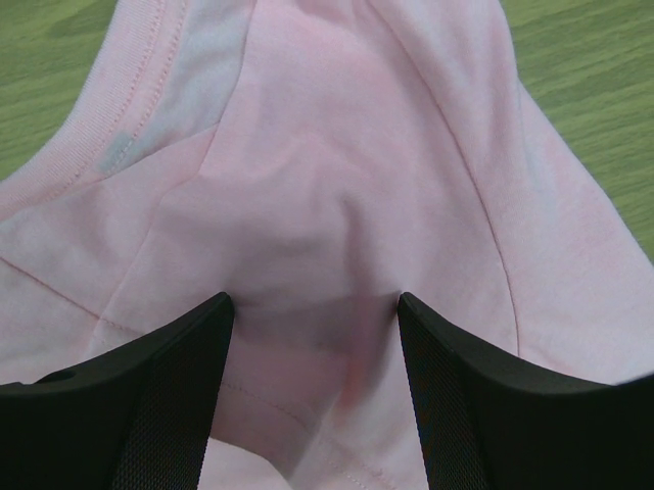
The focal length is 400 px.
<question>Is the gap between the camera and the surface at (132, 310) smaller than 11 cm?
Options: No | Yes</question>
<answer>No</answer>
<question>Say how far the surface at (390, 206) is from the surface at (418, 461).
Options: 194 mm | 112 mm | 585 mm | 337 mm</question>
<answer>112 mm</answer>
